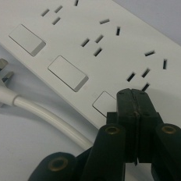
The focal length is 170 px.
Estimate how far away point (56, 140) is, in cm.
13.6
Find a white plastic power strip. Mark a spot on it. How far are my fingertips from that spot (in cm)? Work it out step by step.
Where the fingertips would meet: at (129, 103), depth ≈ 11.2 cm
White plastic power strip: at (114, 51), depth ≈ 12.7 cm
Ahead = object depth - fingertip depth = 12.7 - 11.2 = 1.5 cm
Right of the fingertips ≈ -0.9 cm
Down from the fingertips ≈ -3.8 cm
Straight-line distance = sqrt(ahead^2 + right^2 + down^2) = sqrt(1.5^2 + (-0.9)^2 + (-3.8)^2) = 4.2 cm
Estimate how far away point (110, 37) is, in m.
0.13
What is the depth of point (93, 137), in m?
0.14
